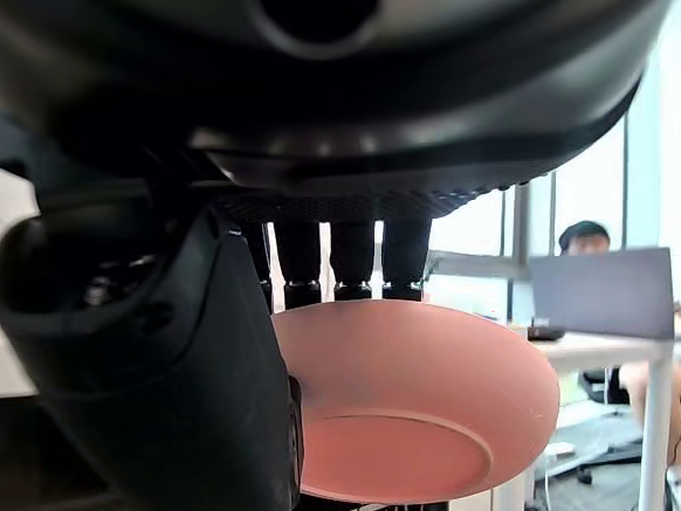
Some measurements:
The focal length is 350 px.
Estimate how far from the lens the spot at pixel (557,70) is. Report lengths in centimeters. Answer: The spot at pixel (557,70) sits about 4.9 cm away.
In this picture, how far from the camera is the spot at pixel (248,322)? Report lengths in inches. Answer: Its depth is about 2.6 in.
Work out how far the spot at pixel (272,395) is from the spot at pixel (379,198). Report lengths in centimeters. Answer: Just about 4.8 cm.
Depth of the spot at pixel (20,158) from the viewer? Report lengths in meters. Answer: It's about 0.049 m away.
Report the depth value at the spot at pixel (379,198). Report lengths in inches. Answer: It's 3.0 in away.
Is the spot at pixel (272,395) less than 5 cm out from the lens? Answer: no
